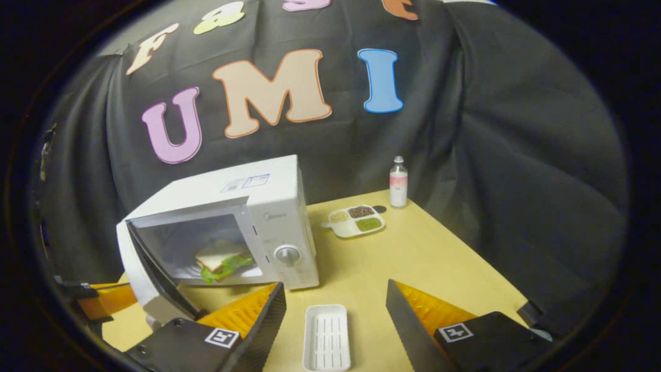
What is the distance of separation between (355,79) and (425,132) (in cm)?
36.8

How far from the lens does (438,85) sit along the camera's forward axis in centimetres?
61.9

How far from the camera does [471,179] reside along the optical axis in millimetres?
735

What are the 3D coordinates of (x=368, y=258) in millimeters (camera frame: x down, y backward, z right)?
(200, -448, 94)

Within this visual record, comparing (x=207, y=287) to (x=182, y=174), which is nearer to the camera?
(x=207, y=287)

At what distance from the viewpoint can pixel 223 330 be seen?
0.057 metres

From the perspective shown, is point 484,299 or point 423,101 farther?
point 423,101

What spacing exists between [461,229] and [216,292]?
1.081m

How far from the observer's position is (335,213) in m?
0.655

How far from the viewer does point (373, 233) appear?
54.4cm

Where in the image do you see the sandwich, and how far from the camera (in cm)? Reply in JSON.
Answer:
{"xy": [221, 258], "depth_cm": 36.8}

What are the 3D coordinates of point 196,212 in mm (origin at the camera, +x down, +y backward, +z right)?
(46, -291, -239)

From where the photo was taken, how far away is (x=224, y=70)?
47.8cm

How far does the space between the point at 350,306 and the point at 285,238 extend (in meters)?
0.205

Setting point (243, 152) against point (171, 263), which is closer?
point (171, 263)

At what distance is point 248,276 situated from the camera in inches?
14.58

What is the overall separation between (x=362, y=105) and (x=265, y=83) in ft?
1.107

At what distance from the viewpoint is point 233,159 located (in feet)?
2.038

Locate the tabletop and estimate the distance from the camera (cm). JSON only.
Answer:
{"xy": [406, 267], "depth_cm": 39.8}
